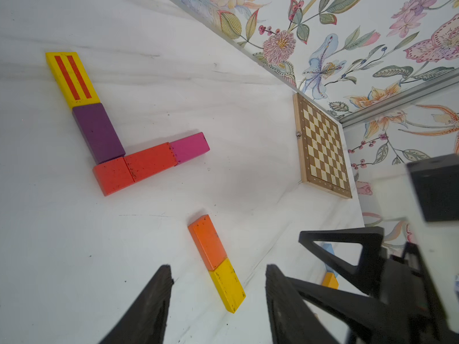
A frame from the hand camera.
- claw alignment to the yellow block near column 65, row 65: left: 16.1 centimeters / up: 8.7 centimeters
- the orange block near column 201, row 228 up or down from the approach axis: down
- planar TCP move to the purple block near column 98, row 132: left: 12.8 centimeters / up: 2.7 centimeters
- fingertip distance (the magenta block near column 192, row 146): 19.7 centimeters
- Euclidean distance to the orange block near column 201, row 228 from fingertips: 15.6 centimeters
